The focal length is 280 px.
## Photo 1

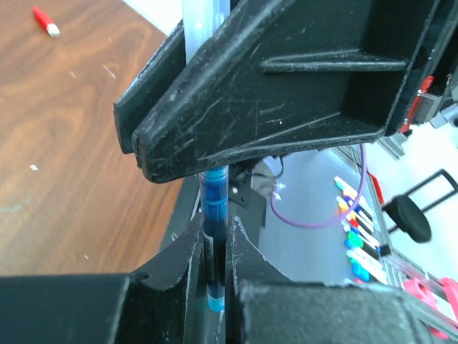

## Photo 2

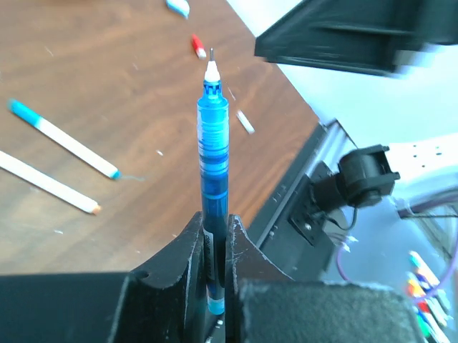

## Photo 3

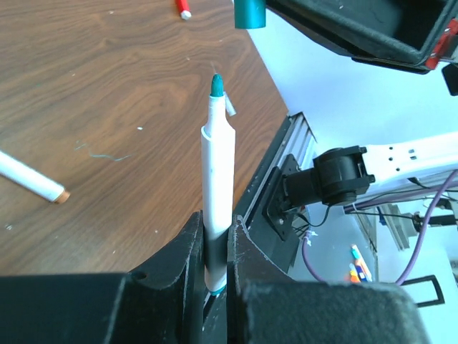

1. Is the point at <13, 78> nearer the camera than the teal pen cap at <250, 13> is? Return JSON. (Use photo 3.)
{"answer": false}
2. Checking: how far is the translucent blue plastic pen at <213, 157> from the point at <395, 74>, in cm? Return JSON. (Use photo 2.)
{"answer_cm": 14}
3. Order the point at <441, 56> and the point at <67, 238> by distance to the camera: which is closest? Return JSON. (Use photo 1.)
{"answer": "point at <441, 56>"}
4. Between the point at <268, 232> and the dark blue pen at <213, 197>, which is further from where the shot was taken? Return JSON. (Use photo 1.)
{"answer": "point at <268, 232>"}
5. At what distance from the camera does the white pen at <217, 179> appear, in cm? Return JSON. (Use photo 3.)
{"answer_cm": 11}
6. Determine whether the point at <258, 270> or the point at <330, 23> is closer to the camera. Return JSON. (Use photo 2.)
{"answer": "point at <258, 270>"}
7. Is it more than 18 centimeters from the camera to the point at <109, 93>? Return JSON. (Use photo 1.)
{"answer": true}
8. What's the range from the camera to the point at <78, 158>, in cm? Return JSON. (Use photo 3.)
{"answer_cm": 24}
